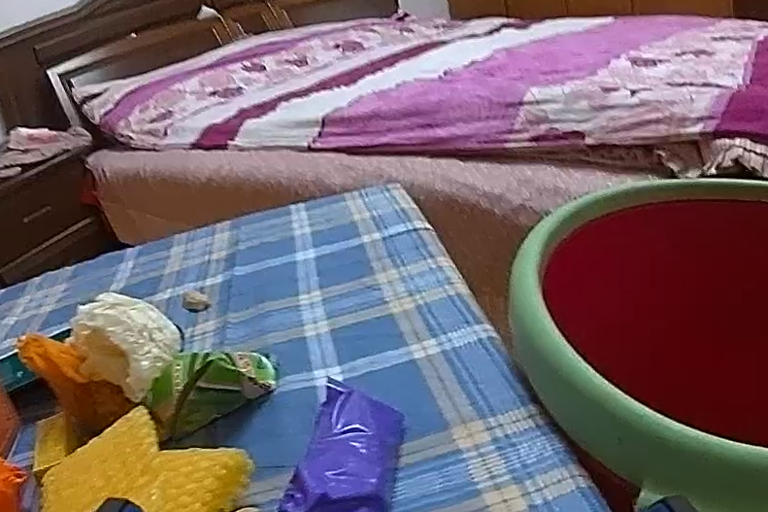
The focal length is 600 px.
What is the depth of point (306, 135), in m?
1.101
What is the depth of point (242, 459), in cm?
21.1
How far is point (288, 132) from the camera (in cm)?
114.4
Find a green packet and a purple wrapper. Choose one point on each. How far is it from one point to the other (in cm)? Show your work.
Green packet: pixel (221, 382), depth ≈ 25.2 cm
Purple wrapper: pixel (343, 474), depth ≈ 19.1 cm
Difference in the image plane ≈ 6.3 cm
Depth difference = 25.2 - 19.1 = 6.1 cm
Total distance = √(difference in the image plane² + depth difference²) = √(6.3² + 6.1²) = 8.8 cm
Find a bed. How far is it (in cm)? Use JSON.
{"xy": [488, 95], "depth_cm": 85.3}
